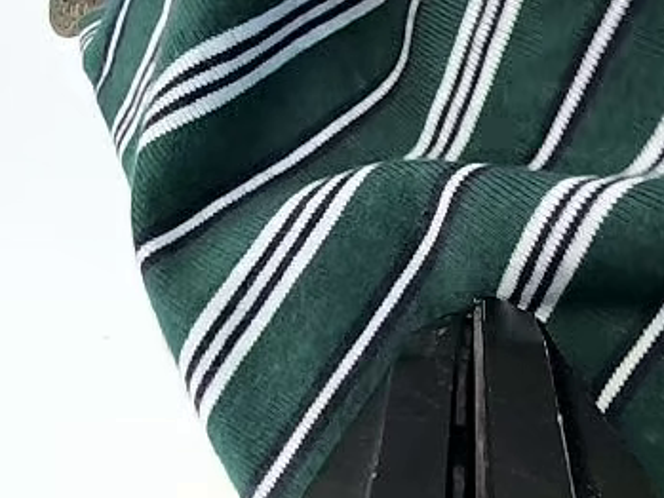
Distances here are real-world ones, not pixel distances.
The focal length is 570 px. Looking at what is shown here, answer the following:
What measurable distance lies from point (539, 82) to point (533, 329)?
0.055 meters

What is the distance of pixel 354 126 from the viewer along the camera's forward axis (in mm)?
132

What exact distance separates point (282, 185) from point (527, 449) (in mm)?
84

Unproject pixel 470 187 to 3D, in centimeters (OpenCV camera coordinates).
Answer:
(2.4, -1.1, 9.8)

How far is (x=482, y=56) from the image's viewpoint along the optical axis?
118 mm

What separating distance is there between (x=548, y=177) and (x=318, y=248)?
4.3 centimetres

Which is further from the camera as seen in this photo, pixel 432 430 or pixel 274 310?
pixel 274 310

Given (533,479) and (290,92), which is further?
(290,92)

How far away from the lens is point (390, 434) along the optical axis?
2.53 inches

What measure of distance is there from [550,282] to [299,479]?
2.22 inches

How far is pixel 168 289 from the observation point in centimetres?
12.5

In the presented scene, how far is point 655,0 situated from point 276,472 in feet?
0.353

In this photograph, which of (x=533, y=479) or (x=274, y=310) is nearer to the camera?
(x=533, y=479)

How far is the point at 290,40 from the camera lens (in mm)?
132

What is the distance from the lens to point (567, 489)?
0.054m

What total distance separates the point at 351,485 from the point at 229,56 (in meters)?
0.098

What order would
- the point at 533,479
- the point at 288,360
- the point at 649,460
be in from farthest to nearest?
1. the point at 288,360
2. the point at 649,460
3. the point at 533,479

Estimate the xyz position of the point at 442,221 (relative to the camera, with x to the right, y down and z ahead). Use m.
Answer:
(0.019, -0.005, 0.099)

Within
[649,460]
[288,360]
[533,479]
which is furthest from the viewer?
[288,360]

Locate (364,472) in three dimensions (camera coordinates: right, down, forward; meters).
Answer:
(0.003, 0.024, 0.061)

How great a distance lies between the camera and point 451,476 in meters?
0.059

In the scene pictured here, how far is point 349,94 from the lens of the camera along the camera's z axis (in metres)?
0.134

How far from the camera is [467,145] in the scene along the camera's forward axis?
0.119m
